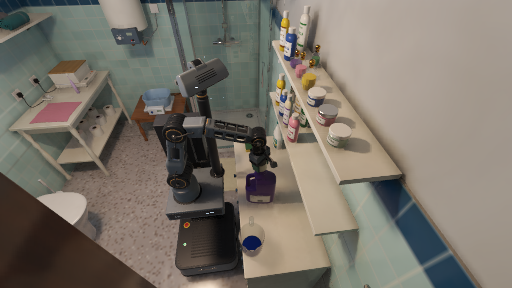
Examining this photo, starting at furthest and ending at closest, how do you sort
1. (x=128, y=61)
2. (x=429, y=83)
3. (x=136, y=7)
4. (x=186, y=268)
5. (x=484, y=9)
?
(x=128, y=61) → (x=136, y=7) → (x=186, y=268) → (x=429, y=83) → (x=484, y=9)

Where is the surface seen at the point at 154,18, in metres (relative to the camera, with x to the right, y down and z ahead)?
(-1.069, -1.322, 2.288)

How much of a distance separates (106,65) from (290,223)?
2.750 metres

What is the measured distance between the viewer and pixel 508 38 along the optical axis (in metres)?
0.316

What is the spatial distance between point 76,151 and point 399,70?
2902mm

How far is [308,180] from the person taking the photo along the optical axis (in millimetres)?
892

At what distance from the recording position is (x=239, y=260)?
1828mm

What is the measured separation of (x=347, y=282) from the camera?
2.891 ft

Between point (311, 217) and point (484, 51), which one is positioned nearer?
point (484, 51)

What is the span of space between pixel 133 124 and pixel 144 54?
1.034m

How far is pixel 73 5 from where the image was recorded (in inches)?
83.65

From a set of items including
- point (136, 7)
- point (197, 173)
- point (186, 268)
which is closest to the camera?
point (197, 173)

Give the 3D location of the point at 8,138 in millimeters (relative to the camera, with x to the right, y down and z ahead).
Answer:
(-2073, -46, 1820)

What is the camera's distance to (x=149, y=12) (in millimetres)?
2245

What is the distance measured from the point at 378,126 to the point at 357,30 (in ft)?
1.020

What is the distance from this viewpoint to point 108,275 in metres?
0.402

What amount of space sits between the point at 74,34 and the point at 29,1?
382 millimetres

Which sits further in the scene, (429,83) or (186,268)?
(186,268)

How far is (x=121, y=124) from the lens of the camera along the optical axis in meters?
3.070

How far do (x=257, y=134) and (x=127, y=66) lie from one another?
2462 millimetres

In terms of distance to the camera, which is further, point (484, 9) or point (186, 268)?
point (186, 268)

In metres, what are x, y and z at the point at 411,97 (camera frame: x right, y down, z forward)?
(0.355, -0.106, 0.496)

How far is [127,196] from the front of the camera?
2.256 meters
